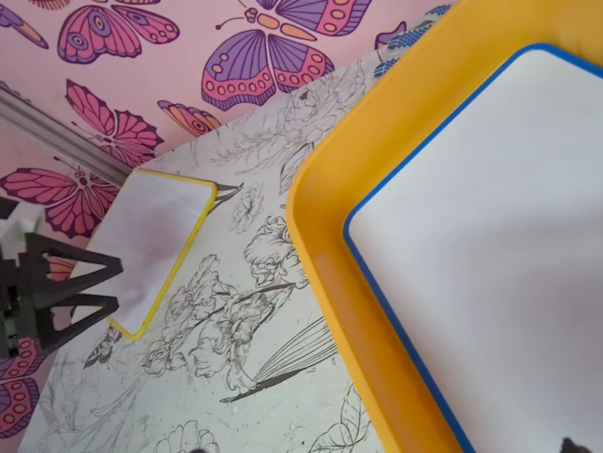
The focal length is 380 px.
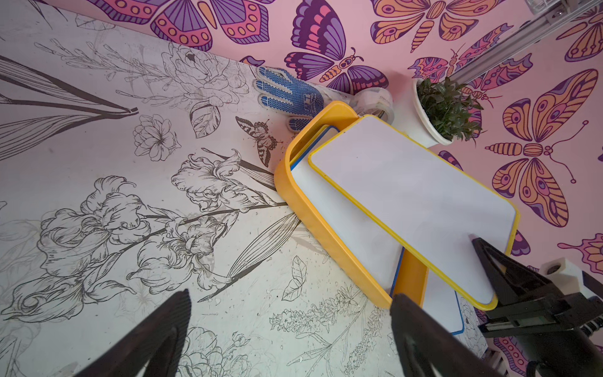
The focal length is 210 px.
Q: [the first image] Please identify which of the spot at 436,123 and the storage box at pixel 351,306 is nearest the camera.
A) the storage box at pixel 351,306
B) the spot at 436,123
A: A
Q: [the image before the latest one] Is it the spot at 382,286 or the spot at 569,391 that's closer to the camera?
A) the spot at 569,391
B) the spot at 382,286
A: A
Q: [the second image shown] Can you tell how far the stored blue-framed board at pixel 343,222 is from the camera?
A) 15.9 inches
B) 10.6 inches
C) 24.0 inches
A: A
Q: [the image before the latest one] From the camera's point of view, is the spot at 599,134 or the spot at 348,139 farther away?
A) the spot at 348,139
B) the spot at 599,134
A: A
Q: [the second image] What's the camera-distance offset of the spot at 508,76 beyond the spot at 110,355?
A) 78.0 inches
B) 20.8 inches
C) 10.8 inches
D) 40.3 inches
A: B
